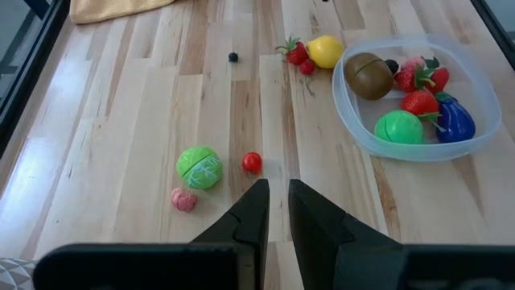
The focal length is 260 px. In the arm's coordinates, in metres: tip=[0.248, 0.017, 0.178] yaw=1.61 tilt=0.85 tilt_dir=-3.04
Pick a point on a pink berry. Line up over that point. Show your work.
Pink berry: pixel (183, 200)
Going straight down, the gripper lands at: (284, 250)
Gap right in the picture: about -0.107 m
Gap up in the picture: about 0.052 m
Picture right, in the arm's axes = (cos(yaw), sin(yaw)) = (cos(1.61), sin(1.61)) = (-0.039, 0.999)
Picture up, in the arm's axes = (-sin(yaw), cos(yaw)) = (-0.999, -0.039)
Move = gap right * picture right + gap up * picture up = -0.107 * (-0.039, 0.999) + 0.052 * (-0.999, -0.039) = (-0.048, -0.109) m
New position = tip + move = (0.248, 0.017) + (-0.048, -0.109) = (0.200, -0.092) m
Length of the move = sqrt((-0.048)^2 + (-0.109)^2) = 0.119 m
Lined up before moving (within 0.02 m)? 0.119 >= 0.02, so no
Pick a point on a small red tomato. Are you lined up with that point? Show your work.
Small red tomato: pixel (252, 162)
Going straight down, the gripper lands at: (284, 250)
Gap right in the picture: about -0.031 m
Gap up in the picture: about 0.094 m
Picture right, in the arm's axes = (cos(yaw), sin(yaw)) = (cos(1.61), sin(1.61)) = (-0.039, 0.999)
Picture up, in the arm's axes = (-sin(yaw), cos(yaw)) = (-0.999, -0.039)
Move = gap right * picture right + gap up * picture up = -0.031 * (-0.039, 0.999) + 0.094 * (-0.999, -0.039) = (-0.093, -0.035) m
New position = tip + move = (0.248, 0.017) + (-0.093, -0.035) = (0.155, -0.018) m
Length of the move = sqrt((-0.093)^2 + (-0.035)^2) = 0.099 m
Lined up (within 0.02 m)? 0.099 >= 0.02, so no
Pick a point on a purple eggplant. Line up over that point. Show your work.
Purple eggplant: pixel (455, 118)
Going straight down, the gripper lands at: (284, 250)
Gap right in the picture: about 0.201 m
Gap up in the picture: about 0.133 m
Picture right, in the arm's axes = (cos(yaw), sin(yaw)) = (cos(1.61), sin(1.61)) = (-0.039, 0.999)
Picture up, in the arm's axes = (-sin(yaw), cos(yaw)) = (-0.999, -0.039)
Move = gap right * picture right + gap up * picture up = 0.201 * (-0.039, 0.999) + 0.133 * (-0.999, -0.039) = (-0.141, 0.196) m
New position = tip + move = (0.248, 0.017) + (-0.141, 0.196) = (0.107, 0.213) m
Length of the move = sqrt((-0.141)^2 + 0.196^2) = 0.241 m
Lined up before moving (within 0.02 m)? 0.241 >= 0.02, so no
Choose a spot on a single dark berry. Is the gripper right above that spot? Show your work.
Single dark berry: pixel (232, 57)
Going straight down, the gripper lands at: (284, 250)
Gap right in the picture: about -0.063 m
Gap up in the picture: about 0.272 m
Picture right, in the arm's axes = (cos(yaw), sin(yaw)) = (cos(1.61), sin(1.61)) = (-0.039, 0.999)
Picture up, in the arm's axes = (-sin(yaw), cos(yaw)) = (-0.999, -0.039)
Move = gap right * picture right + gap up * picture up = -0.063 * (-0.039, 0.999) + 0.272 * (-0.999, -0.039) = (-0.269, -0.074) m
New position = tip + move = (0.248, 0.017) + (-0.269, -0.074) = (-0.021, -0.057) m
Length of the move = sqrt((-0.269)^2 + (-0.074)^2) = 0.279 m
Lined up (within 0.02 m)? 0.279 >= 0.02, so no
